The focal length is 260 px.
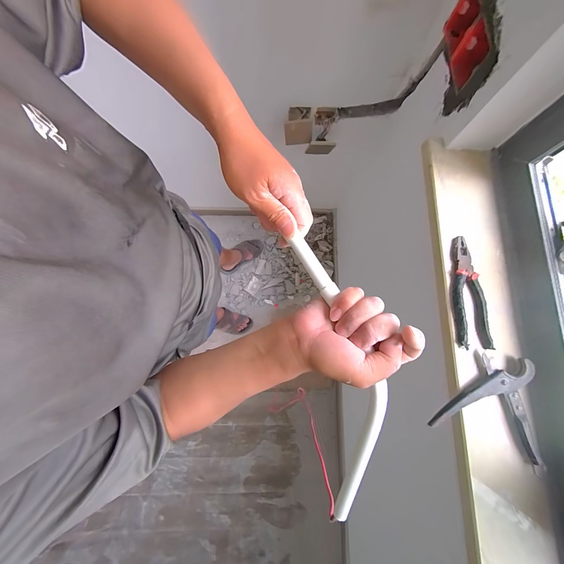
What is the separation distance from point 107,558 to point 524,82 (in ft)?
6.506

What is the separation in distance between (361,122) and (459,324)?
64.0cm

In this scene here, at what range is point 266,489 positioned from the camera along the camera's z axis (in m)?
1.184

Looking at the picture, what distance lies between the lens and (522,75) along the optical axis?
0.365 metres

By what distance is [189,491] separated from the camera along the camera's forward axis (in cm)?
118.9

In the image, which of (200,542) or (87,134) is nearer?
(87,134)

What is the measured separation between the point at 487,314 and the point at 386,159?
0.549 meters

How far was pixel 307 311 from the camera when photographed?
264 millimetres

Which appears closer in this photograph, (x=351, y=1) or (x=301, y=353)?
(x=301, y=353)

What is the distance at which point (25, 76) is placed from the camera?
0.191 meters

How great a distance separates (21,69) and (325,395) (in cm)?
135.4

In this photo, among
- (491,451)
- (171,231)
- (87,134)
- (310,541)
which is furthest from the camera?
(310,541)

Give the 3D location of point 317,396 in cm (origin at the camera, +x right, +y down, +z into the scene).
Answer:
(17.4, 55.6, 126.0)

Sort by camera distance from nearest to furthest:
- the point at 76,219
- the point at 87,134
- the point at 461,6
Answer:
the point at 76,219 < the point at 87,134 < the point at 461,6

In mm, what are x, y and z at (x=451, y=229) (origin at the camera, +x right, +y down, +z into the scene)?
(317, -98, 484)

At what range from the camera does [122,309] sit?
0.256 m

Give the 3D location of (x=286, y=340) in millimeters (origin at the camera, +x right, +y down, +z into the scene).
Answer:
(5, 59, 264)

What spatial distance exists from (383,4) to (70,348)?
78.0cm

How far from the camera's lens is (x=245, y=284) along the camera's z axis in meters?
1.359

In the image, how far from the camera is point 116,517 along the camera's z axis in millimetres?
1129

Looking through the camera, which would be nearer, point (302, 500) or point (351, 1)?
point (351, 1)

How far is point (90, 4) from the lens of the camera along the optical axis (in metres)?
0.242

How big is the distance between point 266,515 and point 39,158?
1.513 m
